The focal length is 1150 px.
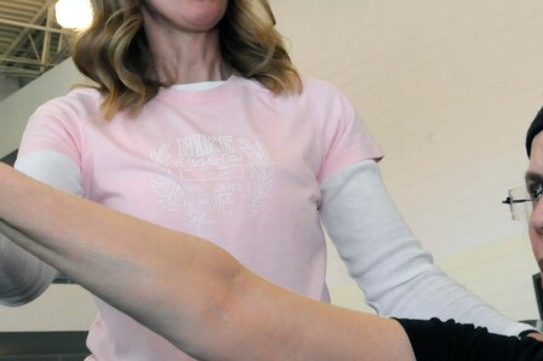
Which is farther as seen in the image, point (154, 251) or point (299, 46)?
point (299, 46)

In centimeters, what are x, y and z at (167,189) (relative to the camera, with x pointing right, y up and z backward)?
(-14, -1, -151)

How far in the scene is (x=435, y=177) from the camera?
31.8ft

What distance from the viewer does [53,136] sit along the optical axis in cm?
152

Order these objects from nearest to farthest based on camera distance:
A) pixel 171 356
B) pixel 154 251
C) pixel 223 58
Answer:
pixel 154 251, pixel 171 356, pixel 223 58

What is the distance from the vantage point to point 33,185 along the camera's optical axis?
1034mm

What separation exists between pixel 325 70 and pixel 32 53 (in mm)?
7182

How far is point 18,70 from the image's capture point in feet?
55.8

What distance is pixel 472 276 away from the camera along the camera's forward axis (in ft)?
30.3

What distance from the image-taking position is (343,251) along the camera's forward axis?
170cm

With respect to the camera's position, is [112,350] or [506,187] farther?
[506,187]

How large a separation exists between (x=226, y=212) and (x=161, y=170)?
10 centimetres

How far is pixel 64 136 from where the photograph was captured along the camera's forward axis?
1538 millimetres

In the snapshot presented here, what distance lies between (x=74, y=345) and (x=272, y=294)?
1325 cm

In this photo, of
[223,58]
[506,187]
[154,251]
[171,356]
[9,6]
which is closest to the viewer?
[154,251]

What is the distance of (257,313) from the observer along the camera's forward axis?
119cm

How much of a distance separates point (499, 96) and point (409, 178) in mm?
1214

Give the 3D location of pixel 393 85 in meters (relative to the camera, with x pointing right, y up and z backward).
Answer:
(1.08, 0.84, -10.19)

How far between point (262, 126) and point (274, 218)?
0.53 ft

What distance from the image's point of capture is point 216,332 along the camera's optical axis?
1.14 meters

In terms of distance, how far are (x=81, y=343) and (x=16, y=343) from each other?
0.99 m

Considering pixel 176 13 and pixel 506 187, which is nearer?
pixel 176 13

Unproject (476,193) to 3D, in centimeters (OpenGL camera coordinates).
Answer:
(165, -10, -928)
